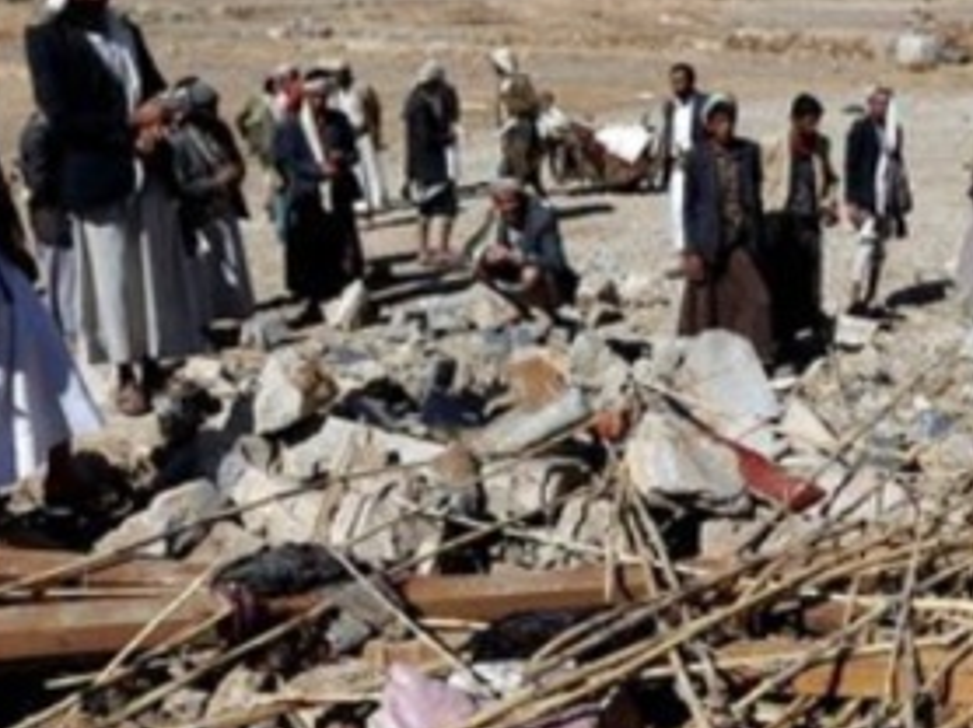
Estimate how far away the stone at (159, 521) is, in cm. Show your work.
Endpoints: (106, 552), (205, 477)
Actual span ≈ 34.3 cm
Span in the image = √((205 − 106)² + (552 − 477)²) = 124 px
Focal length ≈ 1400 px
Depth = focal length × actual span / span in the image = 1400 × 34.3 / 124 = 387.3 cm
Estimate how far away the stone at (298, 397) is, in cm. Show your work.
Endpoints: (288, 346), (288, 435)
Actual span ≈ 30.9 cm
Span in the image = 435 − 346 = 89 px
Depth = focal length × actual span / span in the image = 1400 × 30.9 / 89 = 486.1 cm
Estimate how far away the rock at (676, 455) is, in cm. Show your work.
Endpoints: (628, 434), (741, 496)
Actual span ≈ 34.8 cm
Span in the image = √((741 − 628)² + (496 − 434)²) = 129 px
Depth = focal length × actual span / span in the image = 1400 × 34.8 / 129 = 377.7 cm
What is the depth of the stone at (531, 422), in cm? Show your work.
Endpoints: (473, 450), (590, 404)
Actual span ≈ 38.7 cm
Span in the image = √((590 − 473)² + (450 − 404)²) = 126 px
Depth = focal length × actual span / span in the image = 1400 × 38.7 / 126 = 430.0 cm
